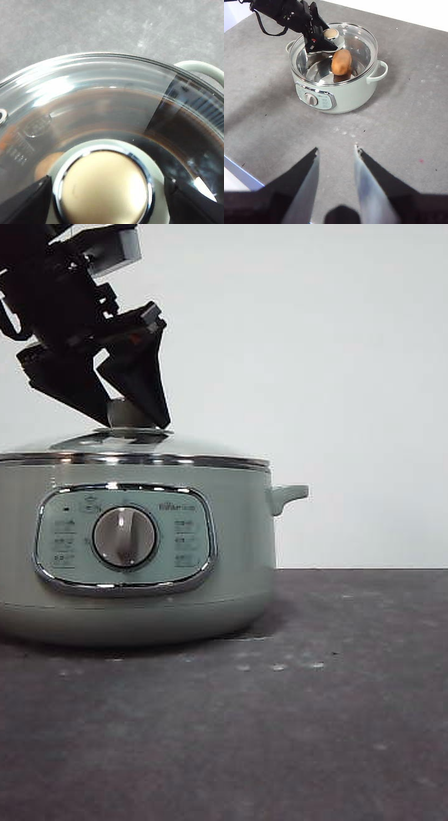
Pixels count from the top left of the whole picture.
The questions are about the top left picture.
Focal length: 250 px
end effector lateral offset to the knob located at (103, 195): Left by 2 millimetres
